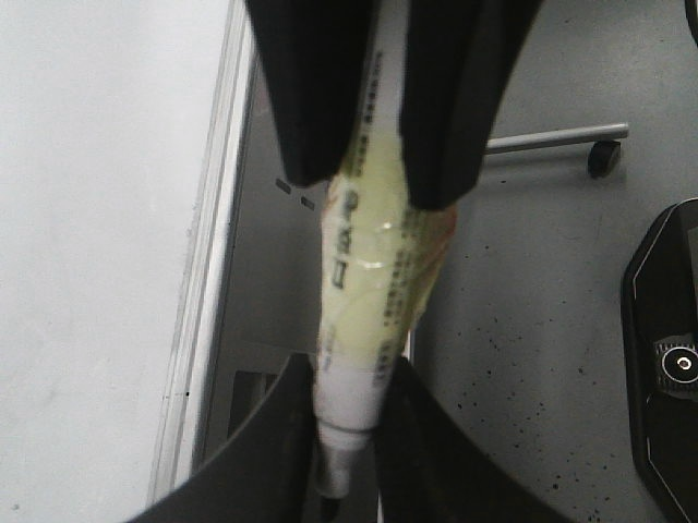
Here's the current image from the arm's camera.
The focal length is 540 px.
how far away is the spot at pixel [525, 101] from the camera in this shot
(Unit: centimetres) 121.4 centimetres.
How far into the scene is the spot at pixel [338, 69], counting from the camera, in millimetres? 82 millimetres.
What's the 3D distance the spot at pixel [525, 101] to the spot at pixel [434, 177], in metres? 1.233 metres.
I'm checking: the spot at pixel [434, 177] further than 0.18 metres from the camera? No.
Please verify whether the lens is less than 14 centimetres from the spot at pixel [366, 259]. Yes.
